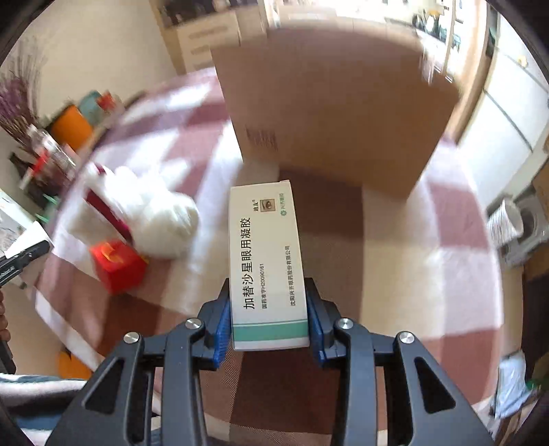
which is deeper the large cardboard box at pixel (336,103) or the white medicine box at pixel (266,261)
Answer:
The large cardboard box, it's more distant.
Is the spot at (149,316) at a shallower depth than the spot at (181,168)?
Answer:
Yes.
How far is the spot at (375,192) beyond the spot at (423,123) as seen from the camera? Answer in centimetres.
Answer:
Just about 9.6 centimeters.
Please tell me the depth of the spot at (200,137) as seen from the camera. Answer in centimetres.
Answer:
Approximately 33.2 centimeters.
